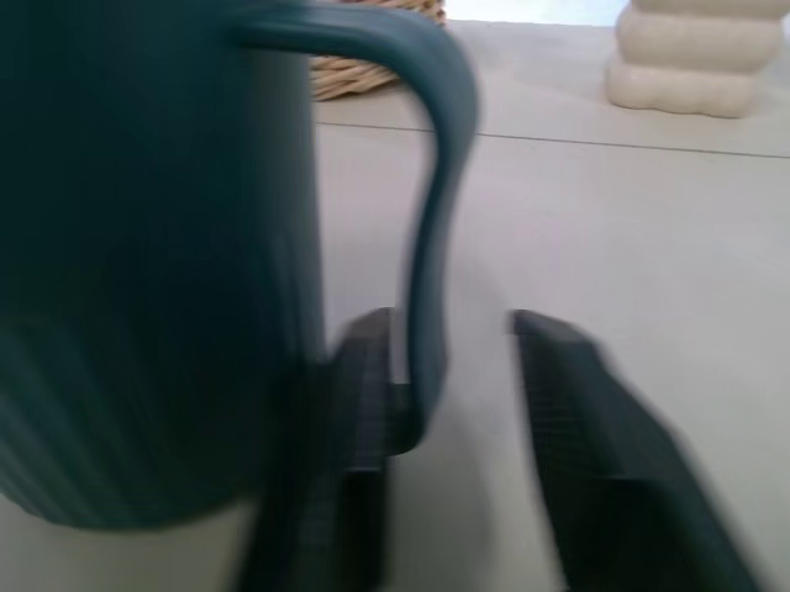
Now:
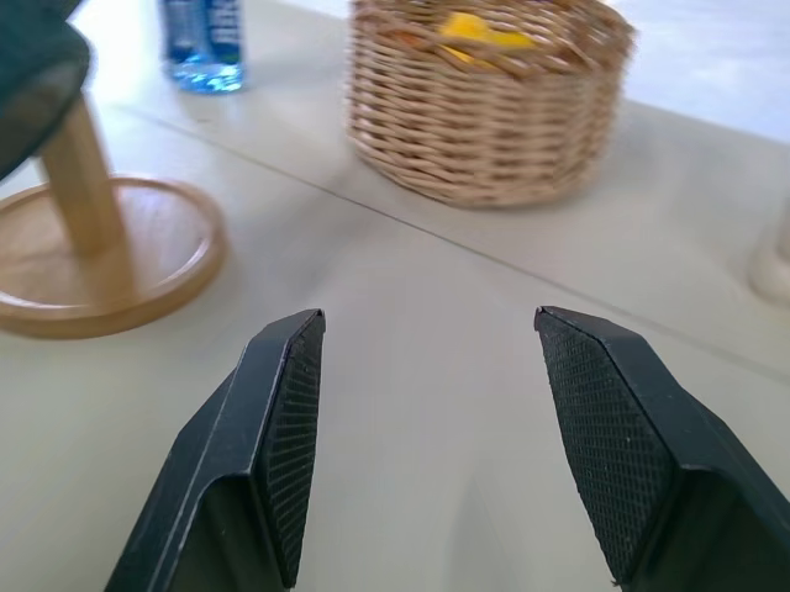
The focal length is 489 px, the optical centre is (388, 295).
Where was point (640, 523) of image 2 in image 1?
on the gripper
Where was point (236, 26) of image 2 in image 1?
out of view
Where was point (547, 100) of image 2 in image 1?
out of view
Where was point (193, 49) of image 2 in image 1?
out of view
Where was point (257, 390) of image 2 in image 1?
on the gripper
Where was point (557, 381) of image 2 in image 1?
on the gripper
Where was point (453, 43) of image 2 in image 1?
out of view
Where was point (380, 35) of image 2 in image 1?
out of view
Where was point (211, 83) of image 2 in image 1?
out of view
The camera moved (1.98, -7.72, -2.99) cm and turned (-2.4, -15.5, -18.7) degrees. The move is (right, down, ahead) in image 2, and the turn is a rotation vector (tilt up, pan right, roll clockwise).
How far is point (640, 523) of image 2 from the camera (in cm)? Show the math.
In image 1: it moves with the camera, so can't triangulate
Depth ≈ 6.3 cm
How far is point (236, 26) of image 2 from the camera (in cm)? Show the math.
In image 1: out of view, so can't triangulate
Depth ≈ 42.5 cm
